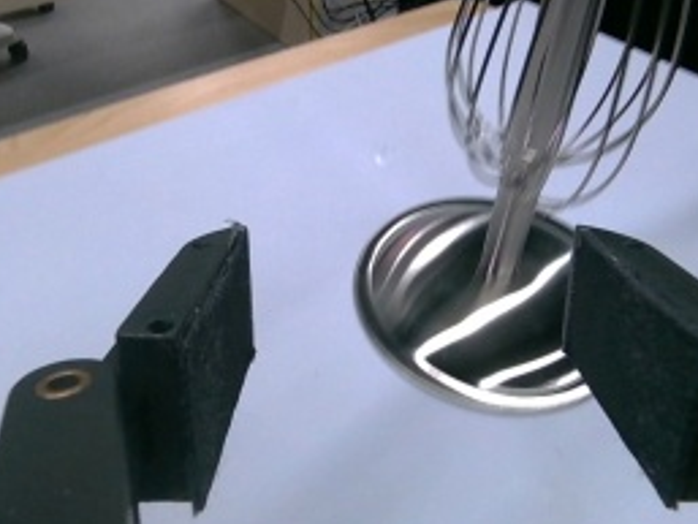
> How far does the spot at x=479, y=384 lie from the point of view of this shot (mm)?
275 mm
> distance camera the spot at x=308, y=4
In mm, please.
1644 mm
> How far are the spot at x=634, y=367 and the spot at x=403, y=435 from each other (mm)?
188 mm
